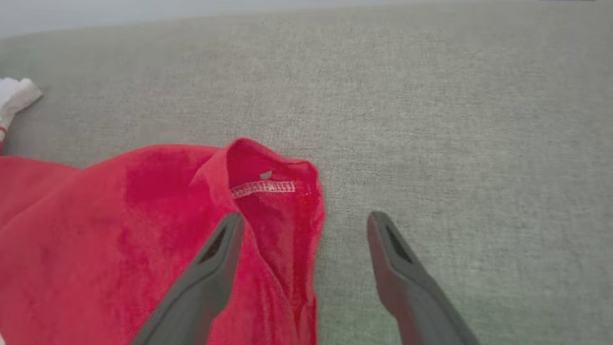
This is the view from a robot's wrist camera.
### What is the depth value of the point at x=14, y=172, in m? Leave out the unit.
0.17

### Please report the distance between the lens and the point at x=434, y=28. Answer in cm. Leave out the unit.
24

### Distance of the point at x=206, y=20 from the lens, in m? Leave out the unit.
0.29

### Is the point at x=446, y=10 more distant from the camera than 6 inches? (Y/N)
Y

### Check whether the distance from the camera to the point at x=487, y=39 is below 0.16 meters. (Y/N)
N

